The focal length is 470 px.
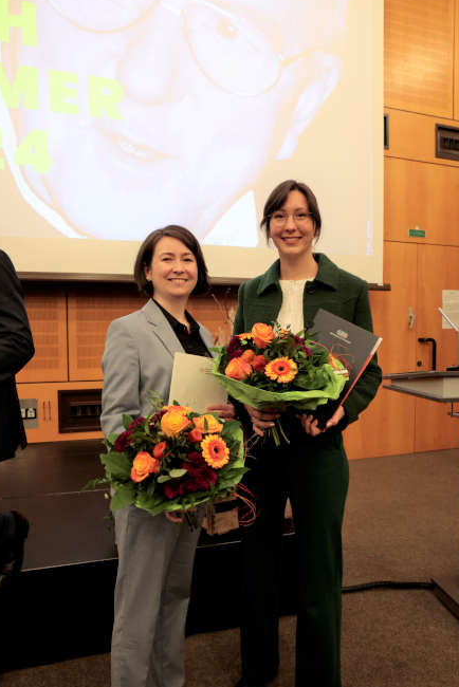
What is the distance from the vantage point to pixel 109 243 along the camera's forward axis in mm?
3487

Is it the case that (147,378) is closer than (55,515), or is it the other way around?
(147,378)

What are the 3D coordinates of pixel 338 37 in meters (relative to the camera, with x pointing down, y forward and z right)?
(-2.49, 3.93, 0.89)

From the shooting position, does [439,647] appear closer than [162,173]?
Yes

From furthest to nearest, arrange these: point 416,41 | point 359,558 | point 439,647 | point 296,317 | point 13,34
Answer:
point 416,41, point 13,34, point 359,558, point 439,647, point 296,317

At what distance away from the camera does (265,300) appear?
148cm

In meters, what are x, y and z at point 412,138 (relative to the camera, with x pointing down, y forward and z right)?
(-1.95, 4.55, 1.76)

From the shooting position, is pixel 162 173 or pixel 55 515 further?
pixel 162 173

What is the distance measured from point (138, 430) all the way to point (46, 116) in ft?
9.83

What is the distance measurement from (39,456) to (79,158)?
2.05 m

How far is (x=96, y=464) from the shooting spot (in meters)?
2.86

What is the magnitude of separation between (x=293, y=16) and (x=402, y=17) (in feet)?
4.69

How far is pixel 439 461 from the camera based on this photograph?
14.3 ft

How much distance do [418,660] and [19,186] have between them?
11.4 ft

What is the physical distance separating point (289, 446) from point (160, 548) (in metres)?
0.44

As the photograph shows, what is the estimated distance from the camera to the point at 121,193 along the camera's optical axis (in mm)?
3445

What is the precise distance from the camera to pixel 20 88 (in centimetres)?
322

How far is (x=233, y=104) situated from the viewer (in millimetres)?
3649

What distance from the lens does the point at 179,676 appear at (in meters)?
1.37

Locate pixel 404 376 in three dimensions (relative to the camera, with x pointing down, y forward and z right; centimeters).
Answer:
(13, 185, 70)

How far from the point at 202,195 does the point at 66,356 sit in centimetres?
163

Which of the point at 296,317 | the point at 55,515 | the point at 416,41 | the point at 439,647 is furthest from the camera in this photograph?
the point at 416,41

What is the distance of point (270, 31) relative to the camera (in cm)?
370
